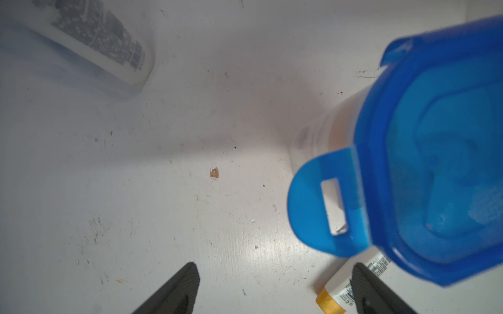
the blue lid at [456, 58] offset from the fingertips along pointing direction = 0.3 inches
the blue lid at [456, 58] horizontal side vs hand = right
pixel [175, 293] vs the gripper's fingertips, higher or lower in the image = lower
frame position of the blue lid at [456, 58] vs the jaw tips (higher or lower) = higher
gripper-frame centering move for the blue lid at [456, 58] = right by 2.6 inches and up by 3.7 inches
